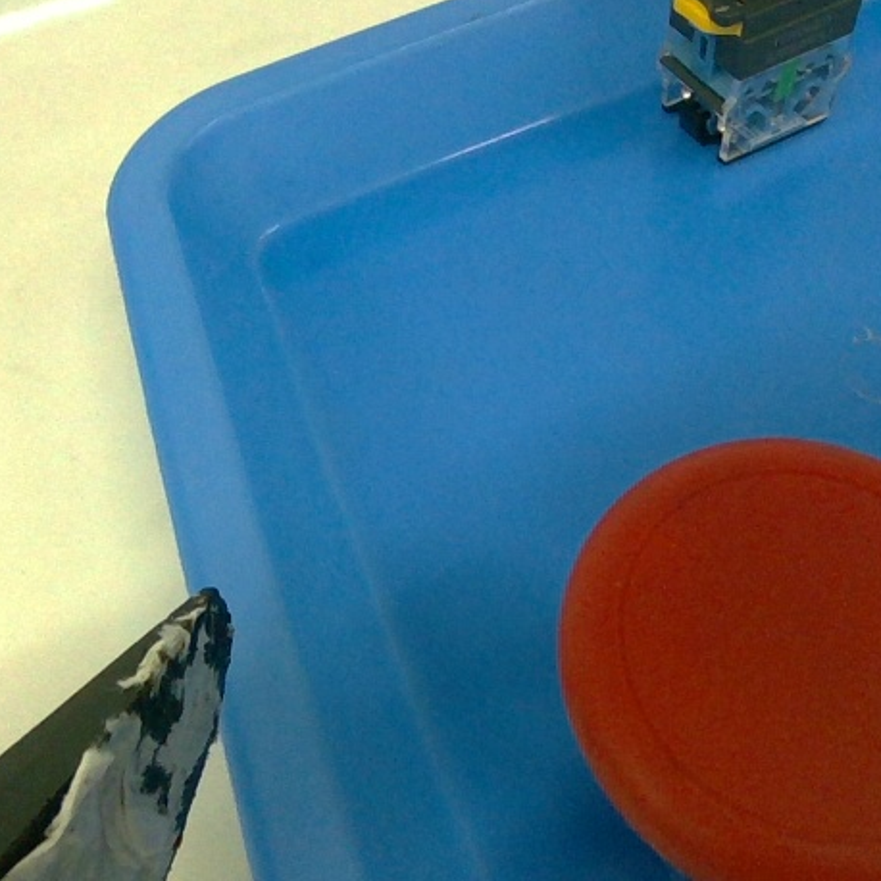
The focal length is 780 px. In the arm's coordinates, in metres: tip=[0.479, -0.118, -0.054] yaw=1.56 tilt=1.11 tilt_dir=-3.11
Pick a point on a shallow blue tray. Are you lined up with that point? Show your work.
Shallow blue tray: pixel (445, 289)
Going straight down, the gripper lands at: (555, 685)
Gap right in the picture ≈ -0.020 m
Gap up in the picture ≈ 0.093 m
Picture right, in the arm's axes = (cos(yaw), sin(yaw)) = (cos(1.56), sin(1.56)) = (0.011, 1.000)
Picture up, in the arm's axes = (-sin(yaw), cos(yaw)) = (-1.000, 0.011)
Move = gap right * picture right + gap up * picture up = -0.020 * (0.011, 1.000) + 0.093 * (-1.000, 0.011) = (-0.093, -0.019) m
New position = tip + move = (0.479, -0.118) + (-0.093, -0.019) = (0.386, -0.137) m
Distance to move = sqrt((-0.093)^2 + (-0.019)^2) = 0.095 m
Lined up (within 0.02 m)? 0.095 >= 0.02, so no
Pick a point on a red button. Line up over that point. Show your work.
Red button: pixel (808, 660)
Going straight down, the gripper lands at: (555, 685)
Gap right in the picture ≈ 0.021 m
Gap up in the picture ≈ -0.017 m (as if seen from straight overhead; perspective puts the point's pixel above the landing spot)
Picture right, in the arm's axes = (cos(yaw), sin(yaw)) = (cos(1.56), sin(1.56)) = (0.011, 1.000)
Picture up, in the arm's axes = (-sin(yaw), cos(yaw)) = (-1.000, 0.011)
Move = gap right * picture right + gap up * picture up = 0.021 * (0.011, 1.000) + (-0.017) * (-1.000, 0.011) = (0.017, 0.021) m
New position = tip + move = (0.479, -0.118) + (0.017, 0.021) = (0.496, -0.097) m
Distance to move = sqrt(0.017^2 + 0.021^2) = 0.027 m
Already lined up (within 0.02 m)? 0.027 >= 0.02, so no
